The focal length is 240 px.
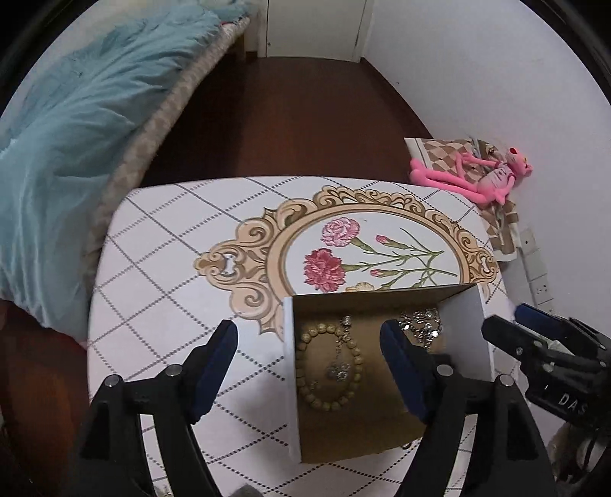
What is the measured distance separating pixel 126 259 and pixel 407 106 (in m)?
1.58

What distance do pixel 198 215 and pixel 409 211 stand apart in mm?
270

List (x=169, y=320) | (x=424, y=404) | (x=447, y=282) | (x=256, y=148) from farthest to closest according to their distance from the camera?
(x=256, y=148)
(x=447, y=282)
(x=169, y=320)
(x=424, y=404)

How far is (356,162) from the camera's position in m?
0.95

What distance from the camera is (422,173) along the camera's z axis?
628 millimetres

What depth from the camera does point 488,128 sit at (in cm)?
62.1

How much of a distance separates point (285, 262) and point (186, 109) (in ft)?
4.54

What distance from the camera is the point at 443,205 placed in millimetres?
305

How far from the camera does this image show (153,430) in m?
0.15

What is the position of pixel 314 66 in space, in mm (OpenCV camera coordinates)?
(51, -1561, 1419)

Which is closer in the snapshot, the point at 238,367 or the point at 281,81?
the point at 238,367

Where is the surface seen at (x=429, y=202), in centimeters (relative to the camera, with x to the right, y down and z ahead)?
(17.7, -8.4, 30.3)

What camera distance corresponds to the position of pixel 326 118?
107.8 cm

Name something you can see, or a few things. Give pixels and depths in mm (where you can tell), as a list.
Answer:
- table [172, 267]: 225 mm
- silver chain necklace [420, 325]
- wooden bead bracelet [330, 367]
- open cardboard box [468, 337]: 185 mm

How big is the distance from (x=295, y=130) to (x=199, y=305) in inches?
40.88

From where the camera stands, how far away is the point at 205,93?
1.13 m

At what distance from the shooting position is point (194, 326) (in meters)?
0.20

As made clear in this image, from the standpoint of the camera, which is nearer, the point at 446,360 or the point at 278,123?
the point at 446,360
